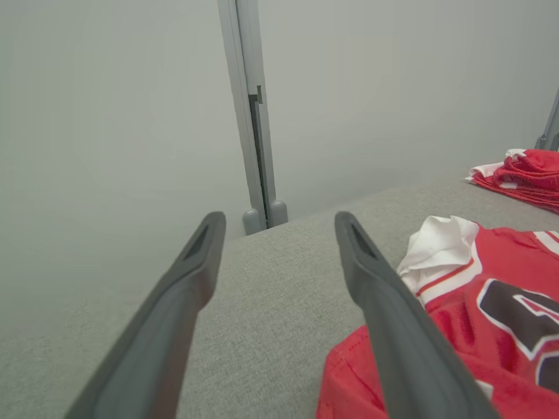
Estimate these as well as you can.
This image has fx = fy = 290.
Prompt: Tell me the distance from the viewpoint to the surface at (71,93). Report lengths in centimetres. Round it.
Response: 43 centimetres

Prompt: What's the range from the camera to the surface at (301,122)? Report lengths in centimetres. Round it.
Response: 60 centimetres

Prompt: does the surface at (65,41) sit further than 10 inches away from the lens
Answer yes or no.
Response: yes

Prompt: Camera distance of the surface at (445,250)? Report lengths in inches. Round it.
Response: 9 inches

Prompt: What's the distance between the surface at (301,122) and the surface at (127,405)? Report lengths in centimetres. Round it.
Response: 59 centimetres

